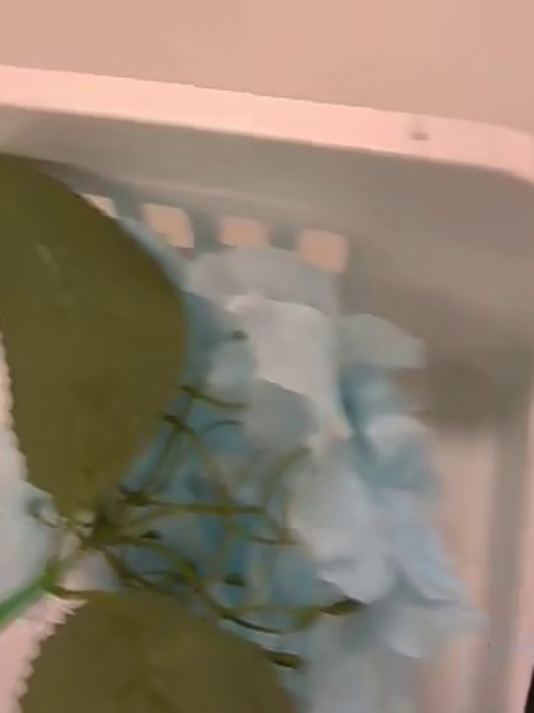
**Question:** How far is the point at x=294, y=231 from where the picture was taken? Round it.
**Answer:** The z-distance from the camera to the point at x=294, y=231 is 22cm.

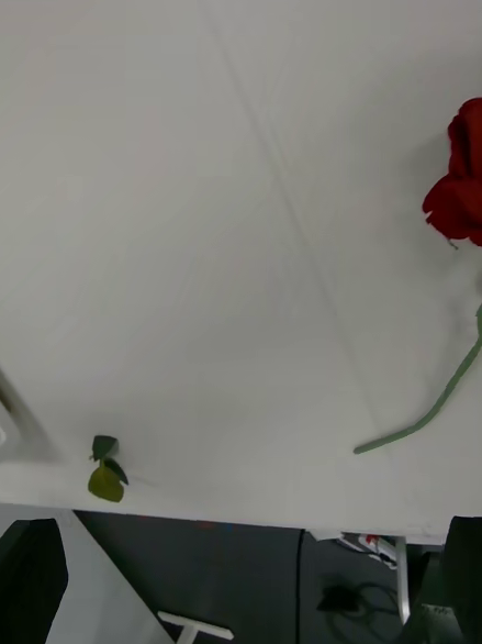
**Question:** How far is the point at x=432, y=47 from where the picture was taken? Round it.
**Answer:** The z-distance from the camera to the point at x=432, y=47 is 22cm.

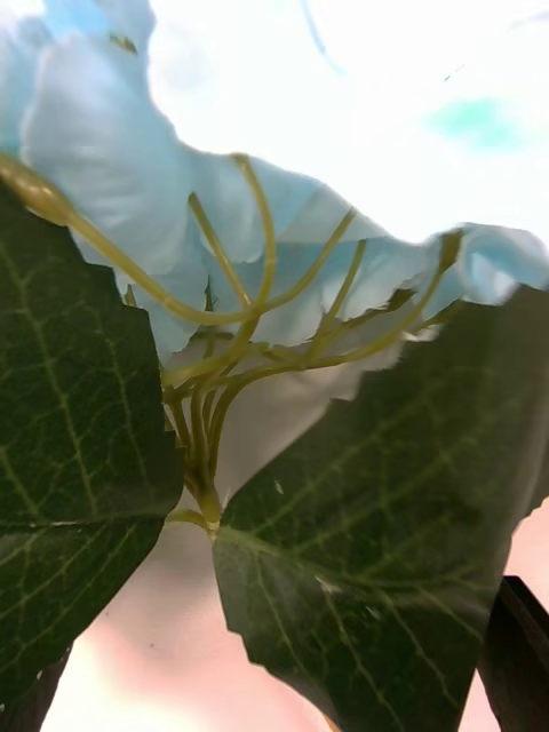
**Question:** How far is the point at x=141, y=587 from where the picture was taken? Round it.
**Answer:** The z-distance from the camera to the point at x=141, y=587 is 12cm.

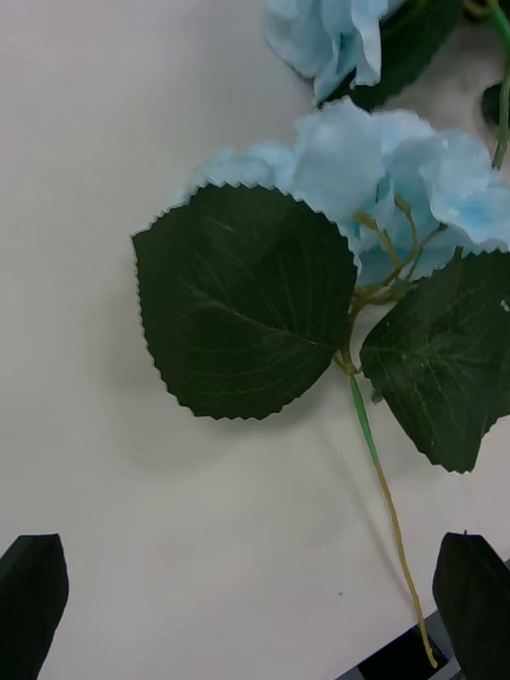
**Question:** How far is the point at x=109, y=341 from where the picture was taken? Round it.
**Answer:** The z-distance from the camera to the point at x=109, y=341 is 20cm.

